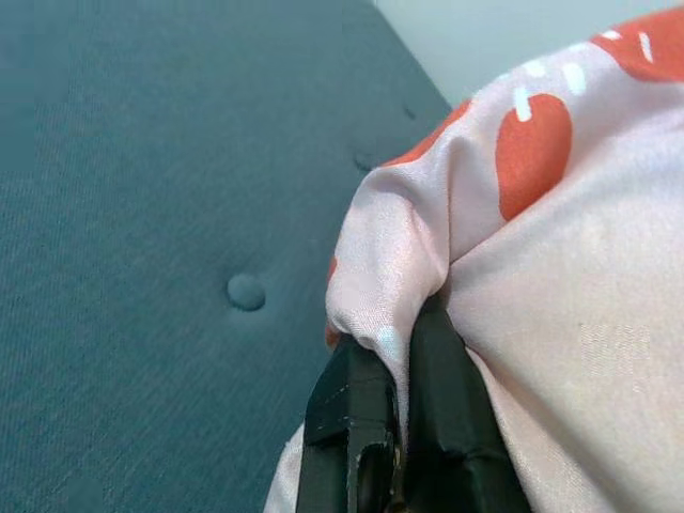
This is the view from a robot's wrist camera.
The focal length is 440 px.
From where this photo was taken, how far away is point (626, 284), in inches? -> 3.1in
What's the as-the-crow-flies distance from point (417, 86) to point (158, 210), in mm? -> 492mm
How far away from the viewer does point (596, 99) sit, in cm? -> 10.0cm
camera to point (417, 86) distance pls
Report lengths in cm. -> 61.7cm
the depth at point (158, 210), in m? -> 0.222m
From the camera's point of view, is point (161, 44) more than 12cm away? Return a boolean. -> True
